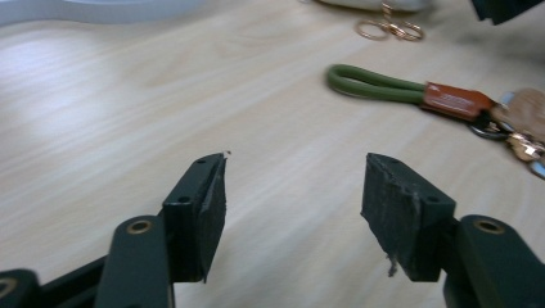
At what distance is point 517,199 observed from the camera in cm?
14.7

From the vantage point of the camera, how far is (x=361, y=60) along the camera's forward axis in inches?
8.73

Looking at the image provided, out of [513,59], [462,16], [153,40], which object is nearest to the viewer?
[153,40]

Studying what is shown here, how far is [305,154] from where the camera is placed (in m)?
0.153

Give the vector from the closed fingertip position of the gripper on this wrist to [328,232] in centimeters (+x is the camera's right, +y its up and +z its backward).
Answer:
(1.5, -2.8, -1.1)

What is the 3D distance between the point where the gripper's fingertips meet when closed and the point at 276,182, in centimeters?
2.7

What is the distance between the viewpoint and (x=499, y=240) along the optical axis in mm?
59

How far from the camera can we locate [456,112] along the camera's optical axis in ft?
0.584

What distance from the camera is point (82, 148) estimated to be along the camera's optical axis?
0.463 feet

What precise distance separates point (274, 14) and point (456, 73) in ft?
0.543

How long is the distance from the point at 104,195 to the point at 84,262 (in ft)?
0.098

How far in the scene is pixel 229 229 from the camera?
12.1 cm

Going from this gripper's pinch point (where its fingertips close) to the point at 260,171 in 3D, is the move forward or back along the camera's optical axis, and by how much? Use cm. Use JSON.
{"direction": "forward", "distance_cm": 2.9}

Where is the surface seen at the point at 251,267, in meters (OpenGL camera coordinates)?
(-0.008, -0.045, -0.112)

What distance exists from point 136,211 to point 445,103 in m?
0.190

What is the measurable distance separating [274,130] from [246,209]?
0.054 metres

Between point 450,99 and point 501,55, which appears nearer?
point 450,99

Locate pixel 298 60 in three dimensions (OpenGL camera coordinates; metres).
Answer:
(0.020, 0.071, -0.213)

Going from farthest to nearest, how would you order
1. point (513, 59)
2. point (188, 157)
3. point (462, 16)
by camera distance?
point (462, 16) → point (513, 59) → point (188, 157)

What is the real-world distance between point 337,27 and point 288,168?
174 millimetres

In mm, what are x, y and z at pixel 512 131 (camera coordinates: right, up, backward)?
(145, 14, -167)

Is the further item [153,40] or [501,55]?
[501,55]

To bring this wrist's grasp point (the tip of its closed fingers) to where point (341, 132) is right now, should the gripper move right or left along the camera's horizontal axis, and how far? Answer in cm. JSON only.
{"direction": "right", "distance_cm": 3.2}

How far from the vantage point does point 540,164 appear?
0.160 metres

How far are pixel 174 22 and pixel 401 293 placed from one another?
24.6cm

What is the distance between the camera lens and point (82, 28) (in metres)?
0.213

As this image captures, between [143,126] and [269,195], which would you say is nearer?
[269,195]
